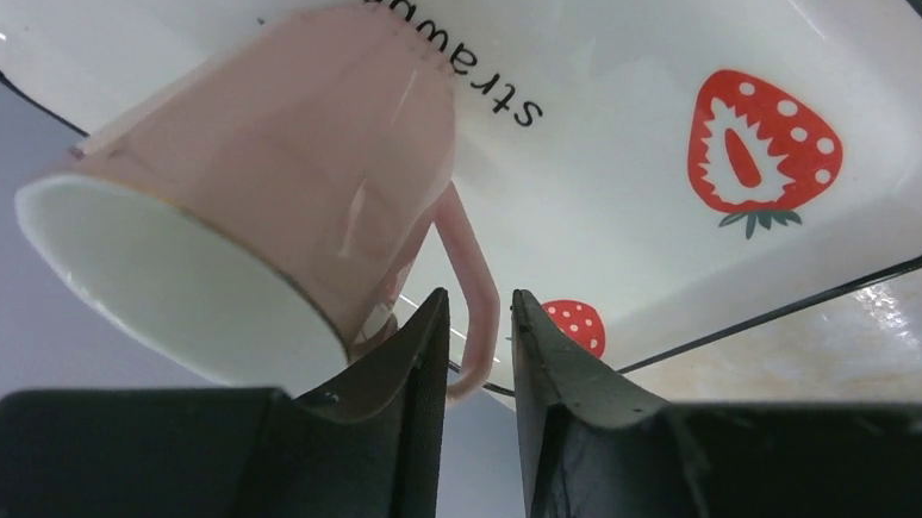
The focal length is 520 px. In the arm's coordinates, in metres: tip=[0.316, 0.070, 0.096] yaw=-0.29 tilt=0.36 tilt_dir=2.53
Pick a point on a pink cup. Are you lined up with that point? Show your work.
Pink cup: pixel (276, 153)
Spot straight below the gripper: (544, 161)
Gap right in the image ≈ -0.048 m
Gap up in the image ≈ 0.046 m
Image right, in the arm's axes = (cos(yaw), sin(yaw)) = (cos(-0.29), sin(-0.29)) = (0.958, -0.286)
Image up, in the arm's axes = (-sin(yaw), cos(yaw)) = (0.286, 0.958)
Move = gap right × image right + gap up × image up = -0.048 × (0.958, -0.286) + 0.046 × (0.286, 0.958) = (-0.033, 0.058) m
New position = tip + move = (0.316, 0.070) + (-0.033, 0.058) = (0.283, 0.128) m
Distance to move = √((-0.033)² + 0.058²) = 0.067 m
Lined up (within 0.02 m)? 0.067 ≥ 0.02, so no
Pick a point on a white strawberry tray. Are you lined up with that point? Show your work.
White strawberry tray: pixel (634, 57)
Spot straight below the gripper: (544, 161)
Gap right in the image ≈ 0.026 m
Gap up in the image ≈ 0.046 m
Image right, in the arm's axes = (cos(yaw), sin(yaw)) = (cos(-0.29), sin(-0.29)) = (0.958, -0.286)
Image up, in the arm's axes = (-sin(yaw), cos(yaw)) = (0.286, 0.958)
Move = gap right × image right + gap up × image up = 0.026 × (0.958, -0.286) + 0.046 × (0.286, 0.958) = (0.038, 0.037) m
New position = tip + move = (0.316, 0.070) + (0.038, 0.037) = (0.354, 0.107) m
Distance to move = √(0.038² + 0.037²) = 0.053 m
Lined up (within 0.02 m)? 0.053 ≥ 0.02, so no
